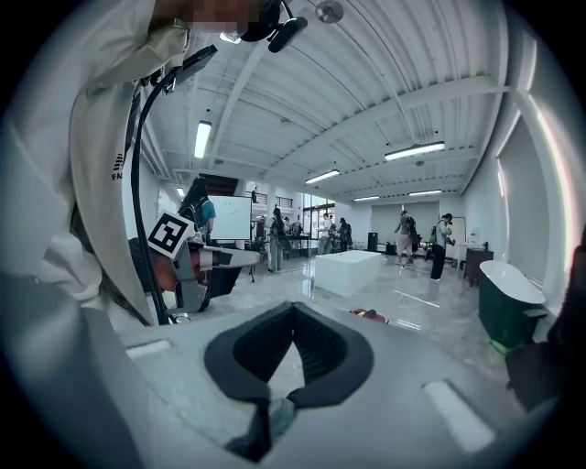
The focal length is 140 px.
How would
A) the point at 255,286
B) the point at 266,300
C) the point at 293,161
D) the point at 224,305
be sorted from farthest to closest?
the point at 293,161 → the point at 255,286 → the point at 266,300 → the point at 224,305

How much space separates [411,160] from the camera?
2.511 metres

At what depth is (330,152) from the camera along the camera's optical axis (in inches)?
117.11

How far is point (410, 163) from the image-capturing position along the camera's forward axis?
2.546 meters

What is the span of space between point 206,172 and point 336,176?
4055 mm

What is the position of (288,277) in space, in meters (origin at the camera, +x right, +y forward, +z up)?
(-0.128, 3.052, -0.958)

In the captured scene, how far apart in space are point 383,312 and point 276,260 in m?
2.597

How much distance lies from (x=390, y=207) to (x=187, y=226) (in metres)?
6.570

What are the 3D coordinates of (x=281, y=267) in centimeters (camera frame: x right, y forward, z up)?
(-34.3, 359.7, -85.4)

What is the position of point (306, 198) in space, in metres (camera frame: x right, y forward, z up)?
(0.468, 5.424, 1.456)

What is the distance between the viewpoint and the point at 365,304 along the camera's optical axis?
1.751m

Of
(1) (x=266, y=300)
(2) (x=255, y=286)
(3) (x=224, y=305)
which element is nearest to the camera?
(3) (x=224, y=305)

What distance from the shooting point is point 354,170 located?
3.803 meters

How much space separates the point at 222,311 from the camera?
59.36 inches

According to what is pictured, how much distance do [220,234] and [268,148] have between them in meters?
2.217

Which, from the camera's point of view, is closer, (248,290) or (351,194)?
(248,290)

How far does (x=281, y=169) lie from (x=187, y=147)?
96.05 inches

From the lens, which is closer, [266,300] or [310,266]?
[266,300]

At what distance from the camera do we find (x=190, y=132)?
69.82 inches

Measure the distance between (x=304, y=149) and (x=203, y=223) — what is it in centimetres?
245.0

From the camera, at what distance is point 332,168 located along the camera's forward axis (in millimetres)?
3772

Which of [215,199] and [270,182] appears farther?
[270,182]

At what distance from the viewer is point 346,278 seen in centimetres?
202.9
